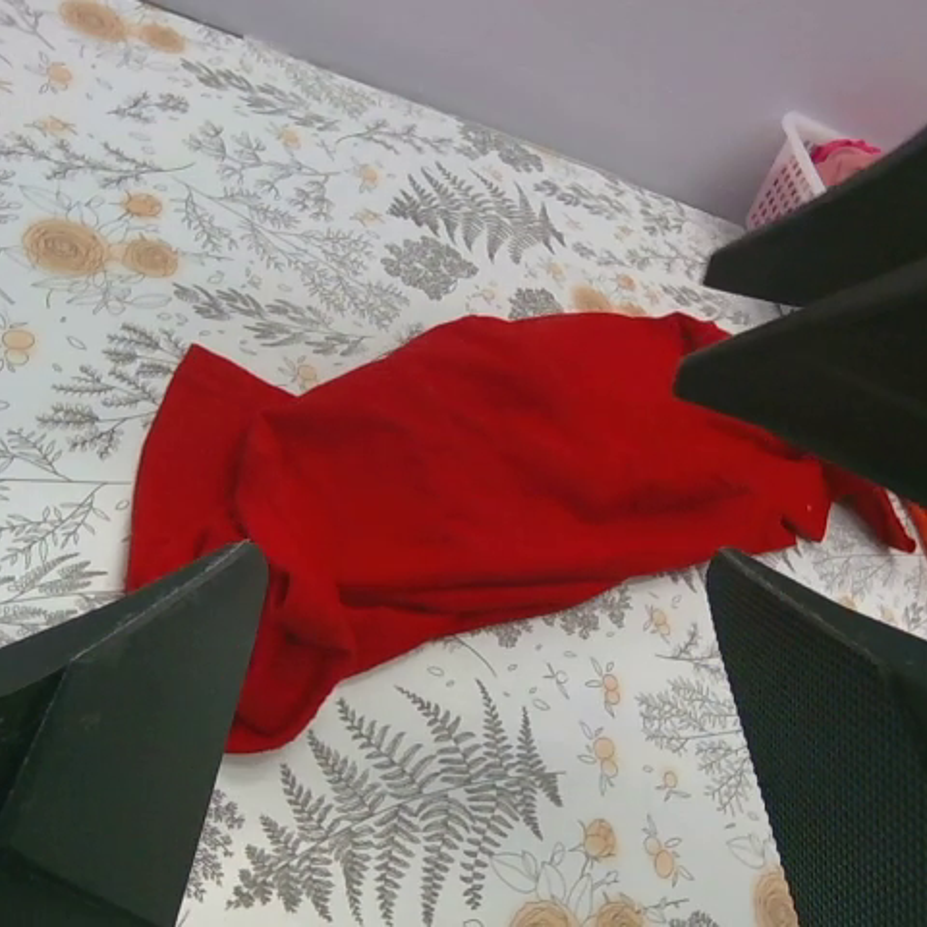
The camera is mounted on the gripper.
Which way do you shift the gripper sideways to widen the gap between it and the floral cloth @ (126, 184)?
right
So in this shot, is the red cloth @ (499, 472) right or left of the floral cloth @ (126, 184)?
right
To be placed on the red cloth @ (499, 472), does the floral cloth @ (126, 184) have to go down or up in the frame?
down
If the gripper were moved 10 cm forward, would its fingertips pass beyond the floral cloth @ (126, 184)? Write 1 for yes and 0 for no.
0
